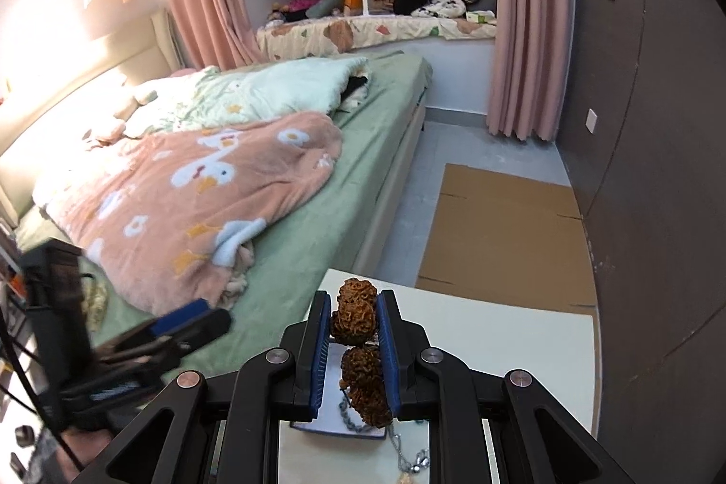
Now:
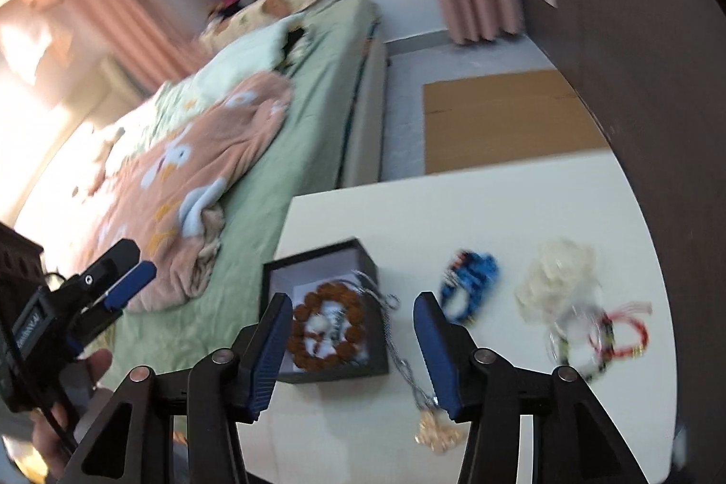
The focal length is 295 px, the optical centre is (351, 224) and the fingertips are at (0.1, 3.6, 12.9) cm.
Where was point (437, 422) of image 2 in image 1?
[412, 482]
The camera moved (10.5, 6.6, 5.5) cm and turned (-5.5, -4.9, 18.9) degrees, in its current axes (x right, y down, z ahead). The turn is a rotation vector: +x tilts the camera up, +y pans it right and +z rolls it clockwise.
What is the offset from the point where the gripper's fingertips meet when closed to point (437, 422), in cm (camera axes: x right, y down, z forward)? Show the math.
Same point in image 1: (412, 482)
Lens distortion: too large to triangulate
Depth ≈ 19.5 cm
Right of the camera ≈ 7.1 cm
Down from the camera ≈ 16.3 cm
From the fingertips = (right, down, depth) − fingertips = (7.1, 16.3, 19.5) − (0.1, 3.6, 12.9) = (7.0, 12.7, 6.6) cm
If I closed now, would that point be between the fingertips? no
